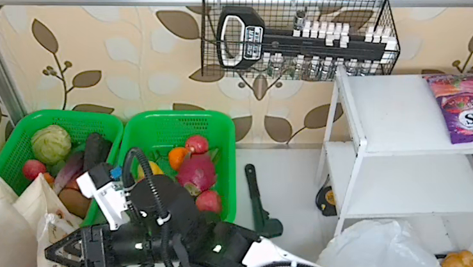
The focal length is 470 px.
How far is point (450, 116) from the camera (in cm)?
79.1
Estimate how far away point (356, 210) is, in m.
0.894
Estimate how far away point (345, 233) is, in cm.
93.7
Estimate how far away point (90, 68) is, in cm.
108.8
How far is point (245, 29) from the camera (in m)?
0.833
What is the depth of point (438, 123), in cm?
80.8
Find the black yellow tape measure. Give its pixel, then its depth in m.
(324, 204), 1.073 m
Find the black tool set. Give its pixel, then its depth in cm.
(243, 38), 84.9 cm
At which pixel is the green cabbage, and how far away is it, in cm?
(51, 144), 111.9 cm
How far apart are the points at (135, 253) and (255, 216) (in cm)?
48.9
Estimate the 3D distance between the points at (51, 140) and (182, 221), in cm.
68.6
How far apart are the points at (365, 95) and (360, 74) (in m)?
0.072
